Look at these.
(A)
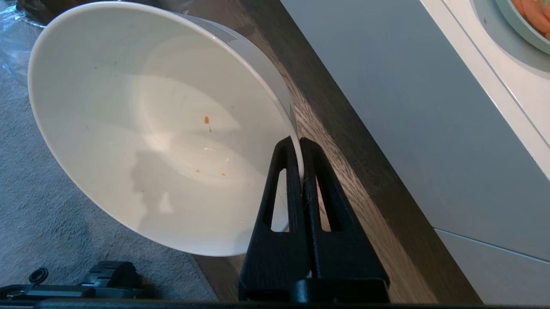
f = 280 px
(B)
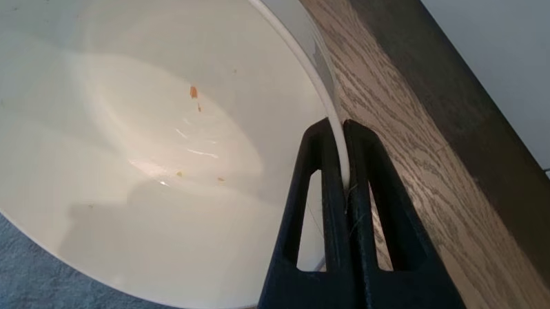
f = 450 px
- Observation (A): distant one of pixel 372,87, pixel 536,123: Pixel 372,87.
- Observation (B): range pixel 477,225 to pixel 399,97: 9.2 inches.
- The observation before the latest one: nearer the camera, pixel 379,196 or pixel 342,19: Pixel 342,19.
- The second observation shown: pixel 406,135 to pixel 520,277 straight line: 10.9 inches.
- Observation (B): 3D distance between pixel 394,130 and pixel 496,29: 9.4 inches.
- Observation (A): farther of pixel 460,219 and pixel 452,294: Pixel 452,294.
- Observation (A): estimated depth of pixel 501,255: 15.3 inches.
